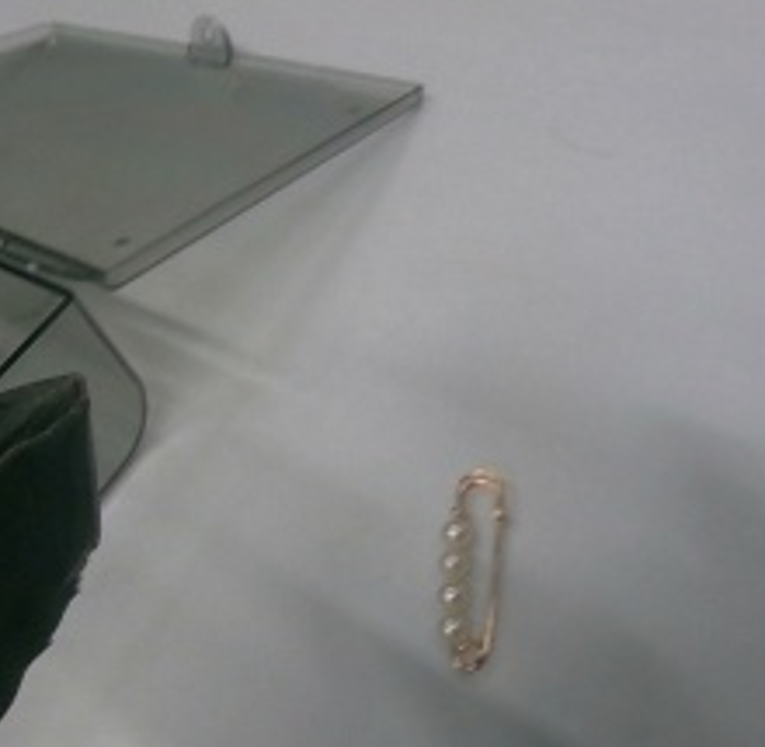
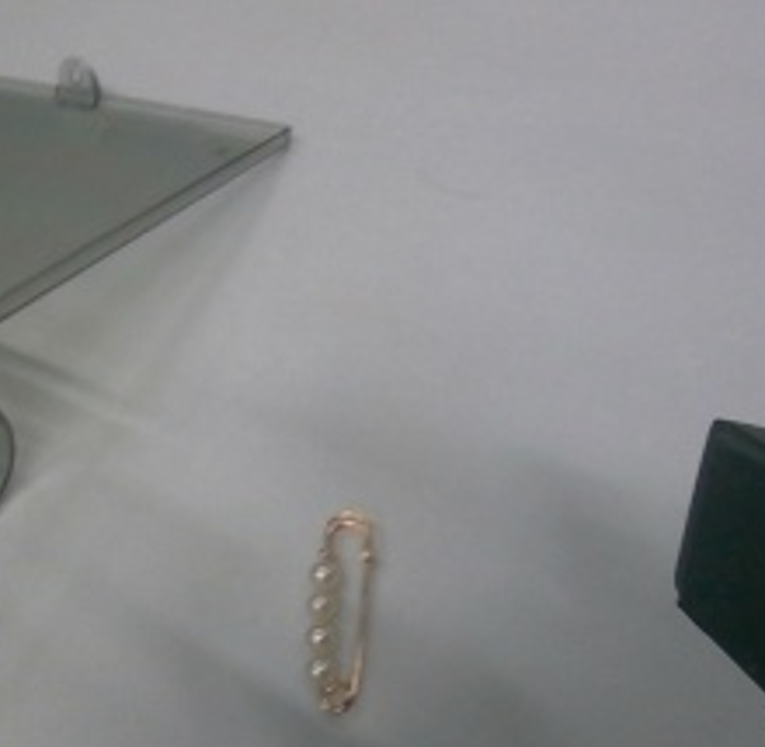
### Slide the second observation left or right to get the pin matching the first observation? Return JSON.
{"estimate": "right"}

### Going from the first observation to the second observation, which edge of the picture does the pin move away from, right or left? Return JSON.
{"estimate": "right"}

